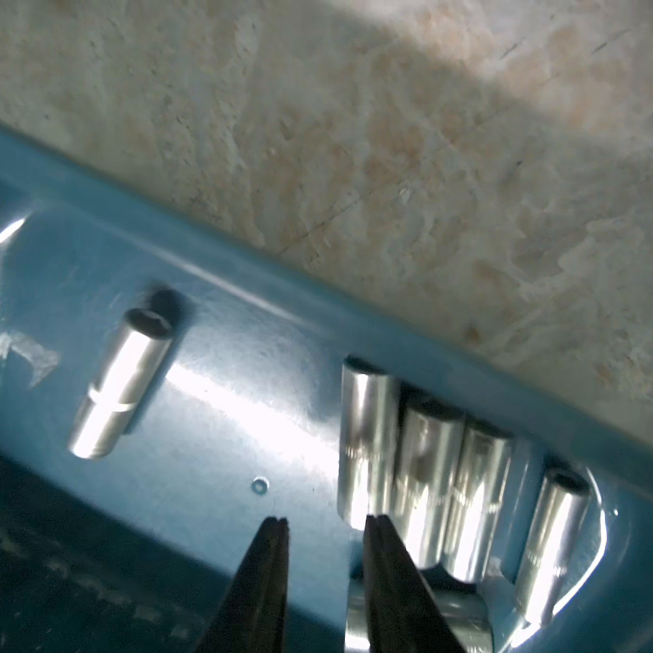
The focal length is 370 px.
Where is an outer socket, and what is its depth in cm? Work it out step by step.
Pixel: (133, 360)
Endpoints: (98, 375), (142, 397)
Size in the image = √((142 - 98)² + (397 - 375)²) = 49 px
Physical size ≈ 1.5 cm
Depth = focal length × physical size / size in the image = 370 × 1.5 / 49 = 11.3 cm
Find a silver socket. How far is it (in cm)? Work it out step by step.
Pixel: (477, 499)
Endpoints: (451, 497), (500, 508)
Size in the image = √((500 - 451)² + (508 - 497)²) = 50 px
Physical size ≈ 1.5 cm
Depth = focal length × physical size / size in the image = 370 × 1.5 / 50 = 11.1 cm
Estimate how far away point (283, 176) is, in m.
0.104
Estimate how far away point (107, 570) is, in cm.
14.3
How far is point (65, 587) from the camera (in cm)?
13.9
